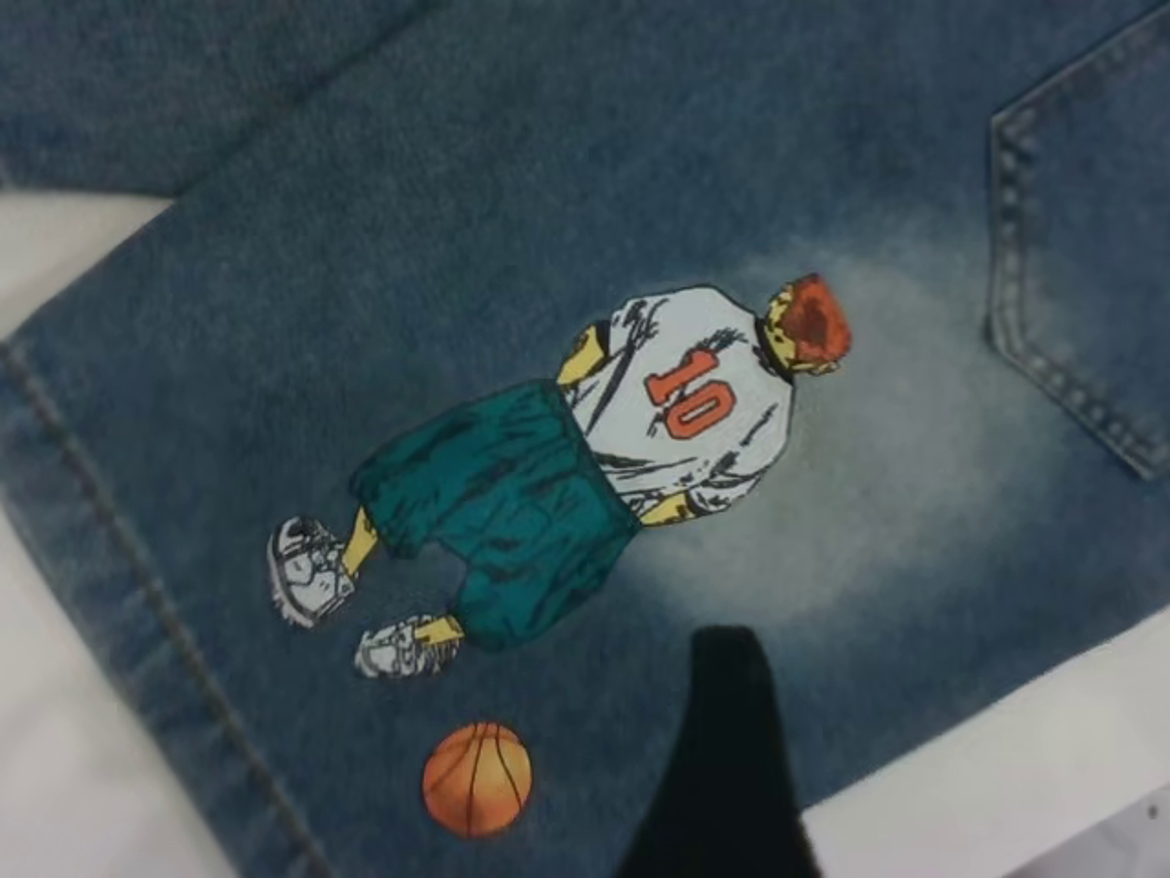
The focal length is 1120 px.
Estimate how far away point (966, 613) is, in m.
0.279
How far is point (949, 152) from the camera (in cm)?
28.0
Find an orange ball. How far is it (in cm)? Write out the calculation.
Position in the image: (476, 778)
Edge pixels: (478, 723), (478, 836)
Apparent size = 836 − 723 = 113 px
True size ≈ 2.6 cm
Depth = focal length × true size / apparent size = 1120 × 2.6 / 113 = 25.8 cm
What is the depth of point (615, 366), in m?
0.270
